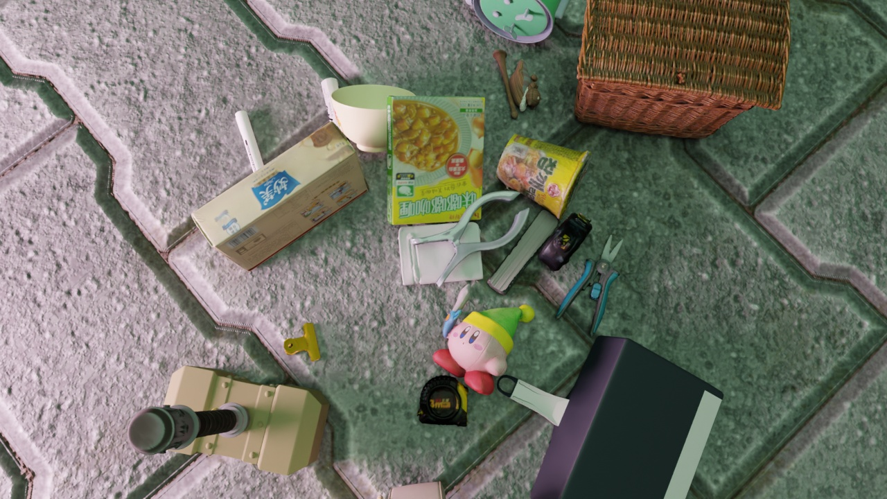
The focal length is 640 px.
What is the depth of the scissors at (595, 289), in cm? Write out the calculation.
Edge pixels: (611, 235), (590, 336)
Actual size parallel to the image plane ≈ 14.3 cm
Size in pixels = √((611 - 590)² + (336 - 235)²) = 103 px
Depth = focal length · actual size / size in pixels = 640 · 14.3 / 103 = 88.9 cm
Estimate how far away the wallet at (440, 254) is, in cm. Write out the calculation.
Edge pixels: (399, 253), (481, 253)
Actual size parallel to the image plane ≈ 11.4 cm
Size in pixels = 481 - 399 = 82 px
Depth = focal length · actual size / size in pixels = 640 · 11.4 / 82 = 89.0 cm
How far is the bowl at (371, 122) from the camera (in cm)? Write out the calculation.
Edge pixels: (330, 94), (414, 94)
Actual size parallel to the image plane ≈ 11.7 cm
Size in pixels = 414 - 330 = 84 px
Depth = focal length · actual size / size in pixels = 640 · 11.7 / 84 = 89.1 cm
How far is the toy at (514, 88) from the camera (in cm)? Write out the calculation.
Edge pixels: (496, 49), (517, 118)
Actual size parallel to the image plane ≈ 10.5 cm
Size in pixels = √((517 - 496)² + (118 - 49)²) = 72 px
Depth = focal length · actual size / size in pixels = 640 · 10.5 / 72 = 93.3 cm
